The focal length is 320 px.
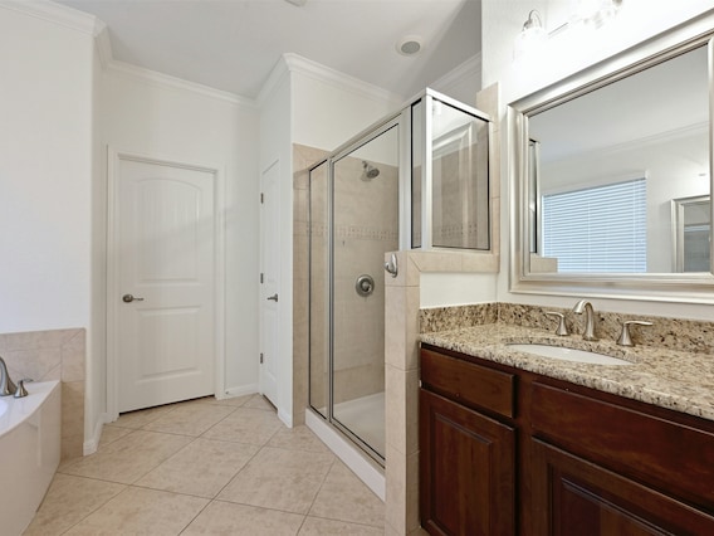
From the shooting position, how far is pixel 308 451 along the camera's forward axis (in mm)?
2037

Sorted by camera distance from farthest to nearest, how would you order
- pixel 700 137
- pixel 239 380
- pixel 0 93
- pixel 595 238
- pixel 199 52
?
pixel 239 380
pixel 199 52
pixel 0 93
pixel 595 238
pixel 700 137

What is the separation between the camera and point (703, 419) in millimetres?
632

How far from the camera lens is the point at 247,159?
2950 millimetres

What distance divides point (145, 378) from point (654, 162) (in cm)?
335

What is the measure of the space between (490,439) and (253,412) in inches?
82.6

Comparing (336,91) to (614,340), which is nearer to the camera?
(614,340)

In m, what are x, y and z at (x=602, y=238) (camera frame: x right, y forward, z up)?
(0.97, 1.25, 0.12)

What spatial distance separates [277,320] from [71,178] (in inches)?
61.6

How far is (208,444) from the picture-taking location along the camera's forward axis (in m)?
2.11

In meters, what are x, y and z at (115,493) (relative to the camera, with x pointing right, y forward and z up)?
(-1.23, 1.65, -1.15)

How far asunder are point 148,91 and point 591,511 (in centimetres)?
348

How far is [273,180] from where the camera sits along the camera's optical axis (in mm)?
2700

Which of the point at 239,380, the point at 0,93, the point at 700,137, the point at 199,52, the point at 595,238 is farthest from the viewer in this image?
the point at 239,380

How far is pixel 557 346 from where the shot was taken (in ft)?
3.98

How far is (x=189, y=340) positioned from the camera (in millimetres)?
2755

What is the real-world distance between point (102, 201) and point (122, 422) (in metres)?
1.63

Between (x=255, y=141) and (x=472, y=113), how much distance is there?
2.11 m

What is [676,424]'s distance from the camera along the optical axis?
658mm

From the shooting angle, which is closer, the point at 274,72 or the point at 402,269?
the point at 402,269

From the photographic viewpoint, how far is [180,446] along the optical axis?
2.09m

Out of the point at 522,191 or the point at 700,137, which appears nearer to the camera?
the point at 700,137

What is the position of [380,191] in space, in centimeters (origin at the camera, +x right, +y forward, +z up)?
(16, 212, 50)
